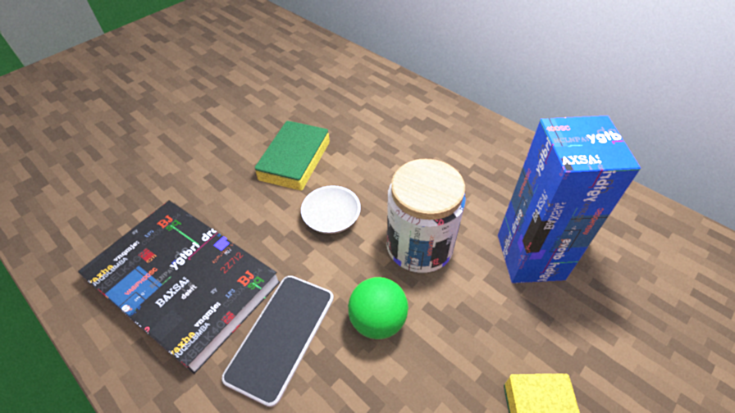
| the sponge seen at x=293, y=155 range from camera (centimetres) | 64.5 |
| range to the phone seen at x=278, y=341 (centimetres) | 48.5 |
| farther item, the jar seen at x=424, y=215 vs the bowl seen at x=330, y=209 | bowl |
| the spot at x=286, y=339 distance to camera (centimetres) | 48.6 |
| Distance (the spot at x=587, y=333, the jar seen at x=424, y=215) (centimetres) | 23.6 |
| sensor-to-spot at x=317, y=311 distance (centimetres) | 50.7 |
| lens-to-spot at x=265, y=273 distance (centimetres) | 52.2 |
| the spot at x=691, y=162 camera depth (centimetres) | 65.3 |
